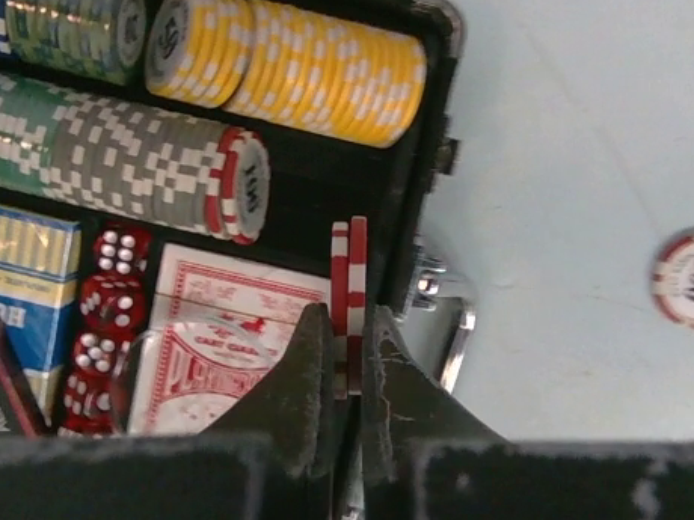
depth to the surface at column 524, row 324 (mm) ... 269
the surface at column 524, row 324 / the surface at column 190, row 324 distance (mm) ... 134
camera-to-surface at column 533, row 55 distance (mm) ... 248
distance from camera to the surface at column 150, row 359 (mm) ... 243
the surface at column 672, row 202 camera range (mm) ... 258
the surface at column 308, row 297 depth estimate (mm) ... 241
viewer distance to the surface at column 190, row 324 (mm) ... 240
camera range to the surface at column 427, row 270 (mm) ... 232
